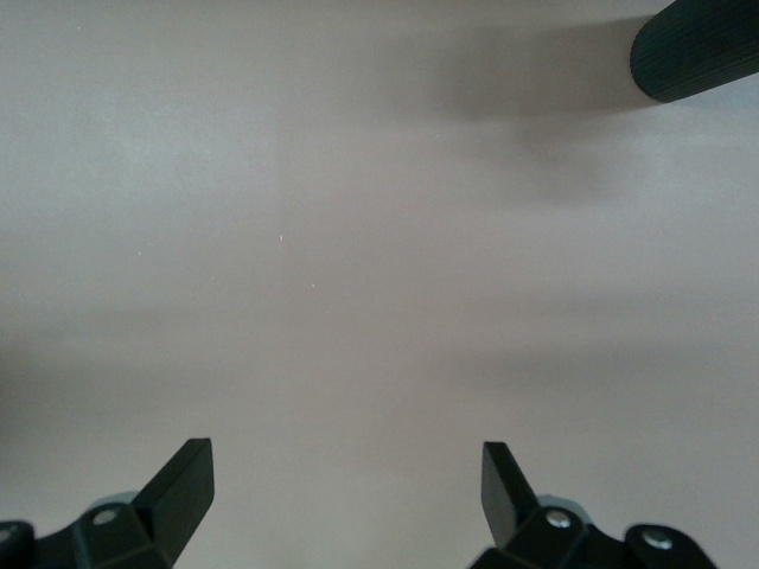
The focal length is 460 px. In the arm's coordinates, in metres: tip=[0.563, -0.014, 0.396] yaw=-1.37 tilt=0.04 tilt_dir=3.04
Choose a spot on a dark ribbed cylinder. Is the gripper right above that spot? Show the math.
Dark ribbed cylinder: pixel (700, 46)
Where the gripper would land: (373, 286)
Gap right in the image ≈ 0.284 m
Gap up in the image ≈ 0.226 m
Image right, in the arm's axes = (cos(yaw), sin(yaw)) = (cos(-1.37), sin(-1.37)) = (0.199, -0.980)
Image up, in the arm's axes = (-sin(yaw), cos(yaw)) = (0.980, 0.199)
Move = gap right · image right + gap up · image up = 0.284 · (0.199, -0.980) + 0.226 · (0.980, 0.199) = (0.278, -0.233) m
Target = tip + move = (0.563, -0.014) + (0.278, -0.233) = (0.841, -0.247) m
Length of the move = √(0.278² + (-0.233)²) = 0.363 m
Lined up (within 0.02 m)? 0.363 ≥ 0.02, so no
